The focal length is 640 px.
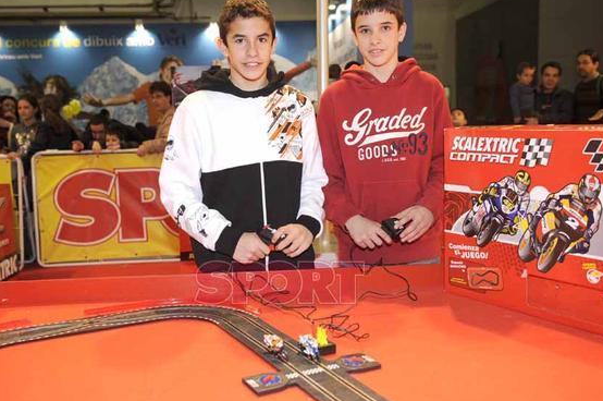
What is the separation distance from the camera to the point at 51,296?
174 centimetres

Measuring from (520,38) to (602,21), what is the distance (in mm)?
1183

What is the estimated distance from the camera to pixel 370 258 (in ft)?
7.20

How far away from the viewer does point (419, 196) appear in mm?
2133

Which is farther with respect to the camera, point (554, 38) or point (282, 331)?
point (554, 38)

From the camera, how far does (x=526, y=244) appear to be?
156 centimetres

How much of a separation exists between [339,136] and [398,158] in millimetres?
209

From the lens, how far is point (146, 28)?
37.2 ft

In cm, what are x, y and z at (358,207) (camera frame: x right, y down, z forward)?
(19, 2, 212)

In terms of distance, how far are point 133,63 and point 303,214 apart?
33.0ft

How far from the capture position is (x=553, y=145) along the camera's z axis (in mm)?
1507

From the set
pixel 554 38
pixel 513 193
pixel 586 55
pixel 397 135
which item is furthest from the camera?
pixel 554 38

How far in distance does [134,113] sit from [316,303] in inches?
408

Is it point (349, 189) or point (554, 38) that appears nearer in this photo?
point (349, 189)

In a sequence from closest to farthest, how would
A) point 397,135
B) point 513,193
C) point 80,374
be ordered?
1. point 80,374
2. point 513,193
3. point 397,135

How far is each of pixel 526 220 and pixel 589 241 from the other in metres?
0.16

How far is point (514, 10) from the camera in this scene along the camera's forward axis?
10.6 metres

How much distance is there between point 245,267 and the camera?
6.53 ft

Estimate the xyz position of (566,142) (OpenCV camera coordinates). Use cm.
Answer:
(61, -13, 148)

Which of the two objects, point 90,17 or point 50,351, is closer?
point 50,351

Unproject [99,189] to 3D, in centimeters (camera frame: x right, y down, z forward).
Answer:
(-180, -10, 566)

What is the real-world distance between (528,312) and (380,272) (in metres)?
0.41

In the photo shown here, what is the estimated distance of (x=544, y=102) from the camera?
6.95 m
